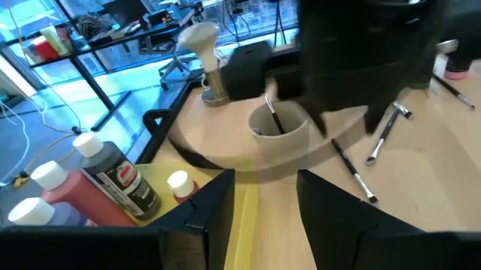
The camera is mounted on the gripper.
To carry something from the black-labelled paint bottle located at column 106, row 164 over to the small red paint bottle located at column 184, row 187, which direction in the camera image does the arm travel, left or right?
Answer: right
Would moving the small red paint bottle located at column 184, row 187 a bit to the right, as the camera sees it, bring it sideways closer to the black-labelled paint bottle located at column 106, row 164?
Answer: no
